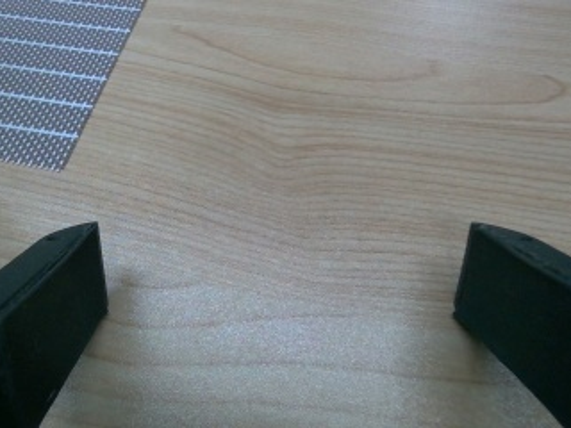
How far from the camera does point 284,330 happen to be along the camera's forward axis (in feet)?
0.323

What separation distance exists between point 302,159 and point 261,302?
0.046m

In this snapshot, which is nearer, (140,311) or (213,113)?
(140,311)

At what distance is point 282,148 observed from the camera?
0.123 m

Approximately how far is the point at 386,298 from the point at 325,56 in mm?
89

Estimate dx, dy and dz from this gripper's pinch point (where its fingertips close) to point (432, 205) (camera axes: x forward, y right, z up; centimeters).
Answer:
(0.6, 4.5, 0.9)

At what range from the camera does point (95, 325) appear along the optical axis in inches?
3.17

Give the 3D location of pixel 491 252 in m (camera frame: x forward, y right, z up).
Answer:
(0.081, 0.041, -0.008)

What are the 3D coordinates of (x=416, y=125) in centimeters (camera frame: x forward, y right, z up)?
(13.1, 4.2, 2.9)

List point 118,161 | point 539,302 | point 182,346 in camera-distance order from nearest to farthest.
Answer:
point 539,302 → point 182,346 → point 118,161

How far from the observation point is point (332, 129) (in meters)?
0.128

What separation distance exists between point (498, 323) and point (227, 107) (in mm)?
96

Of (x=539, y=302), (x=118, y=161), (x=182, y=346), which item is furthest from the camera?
(x=118, y=161)

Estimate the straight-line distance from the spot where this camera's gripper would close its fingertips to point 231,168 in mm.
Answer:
26

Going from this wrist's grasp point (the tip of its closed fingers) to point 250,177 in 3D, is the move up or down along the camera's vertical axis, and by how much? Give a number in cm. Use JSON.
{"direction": "up", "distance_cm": 1.7}

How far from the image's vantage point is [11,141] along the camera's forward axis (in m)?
0.116

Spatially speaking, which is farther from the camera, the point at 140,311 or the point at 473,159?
the point at 473,159

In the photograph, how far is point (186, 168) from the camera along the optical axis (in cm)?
11.7

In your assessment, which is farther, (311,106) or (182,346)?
(311,106)

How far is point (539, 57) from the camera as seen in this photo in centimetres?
15.0

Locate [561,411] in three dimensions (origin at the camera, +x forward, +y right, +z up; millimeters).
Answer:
(68, 45, -32)

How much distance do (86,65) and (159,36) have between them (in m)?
0.029

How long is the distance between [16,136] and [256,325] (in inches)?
3.84

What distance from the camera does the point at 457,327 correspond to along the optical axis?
0.338 feet

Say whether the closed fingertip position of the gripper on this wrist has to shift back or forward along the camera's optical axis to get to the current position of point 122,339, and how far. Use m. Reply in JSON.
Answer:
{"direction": "back", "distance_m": 0.019}

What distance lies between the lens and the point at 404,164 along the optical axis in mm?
124
